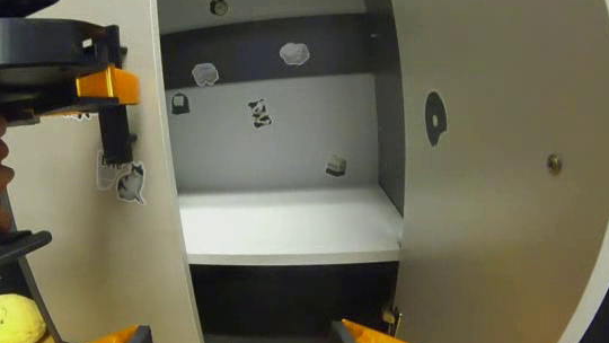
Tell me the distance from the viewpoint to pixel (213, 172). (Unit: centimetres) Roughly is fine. 62 cm
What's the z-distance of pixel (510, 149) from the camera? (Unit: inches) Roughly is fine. 6 in
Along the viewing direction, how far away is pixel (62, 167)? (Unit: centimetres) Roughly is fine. 31 cm
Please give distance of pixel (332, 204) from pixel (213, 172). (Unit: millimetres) 232 mm
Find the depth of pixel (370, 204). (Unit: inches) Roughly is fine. 20 in
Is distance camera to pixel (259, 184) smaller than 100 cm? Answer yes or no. yes
